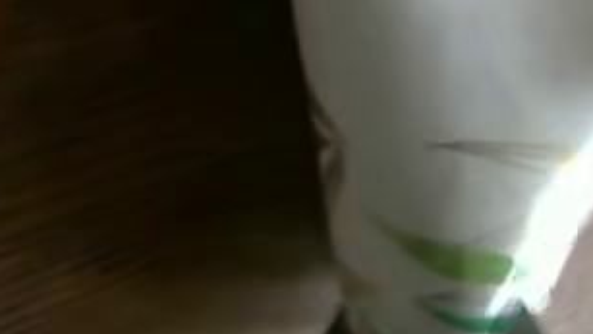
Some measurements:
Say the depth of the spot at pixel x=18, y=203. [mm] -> 75mm
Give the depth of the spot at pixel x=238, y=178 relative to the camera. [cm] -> 8.6cm
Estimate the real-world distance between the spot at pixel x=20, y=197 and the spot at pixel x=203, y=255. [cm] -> 2.4cm
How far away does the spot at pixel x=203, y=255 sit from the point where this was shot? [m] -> 0.090m
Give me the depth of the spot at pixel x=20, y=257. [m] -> 0.078m
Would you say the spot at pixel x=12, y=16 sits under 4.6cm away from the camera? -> nope
